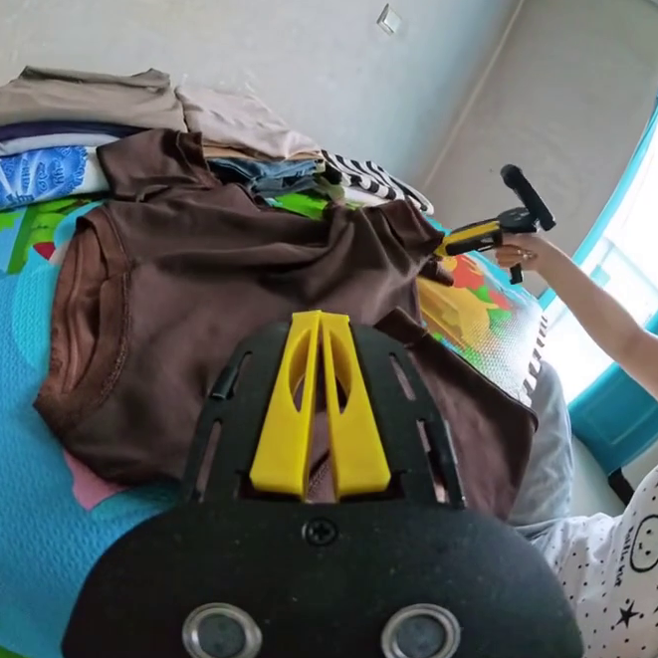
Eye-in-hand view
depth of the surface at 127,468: 170 mm
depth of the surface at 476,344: 521 mm
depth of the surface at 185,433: 217 mm
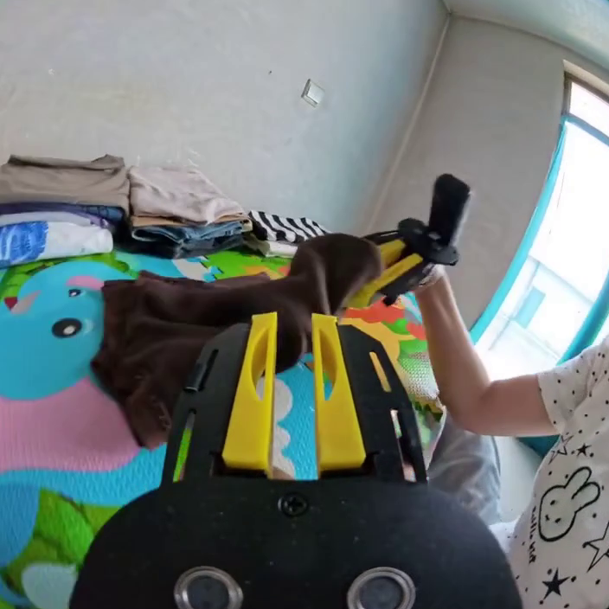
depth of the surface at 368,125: 1540 mm
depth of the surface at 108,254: 541 mm
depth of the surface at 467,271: 1853 mm
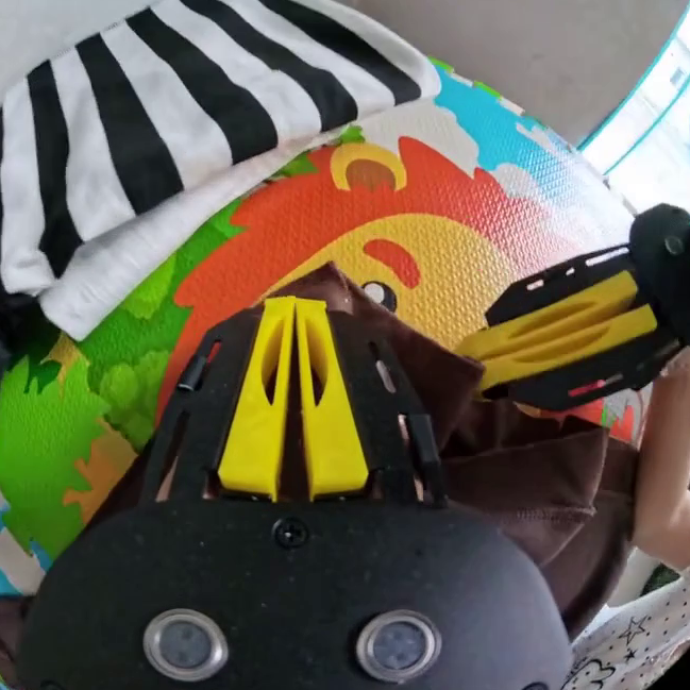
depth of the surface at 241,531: 50 mm
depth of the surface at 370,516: 56 mm
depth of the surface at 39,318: 135 mm
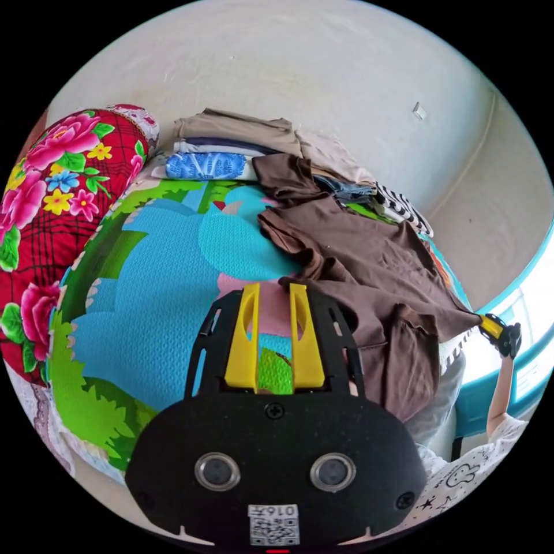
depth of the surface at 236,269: 309 mm
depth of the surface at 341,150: 700 mm
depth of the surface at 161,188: 404 mm
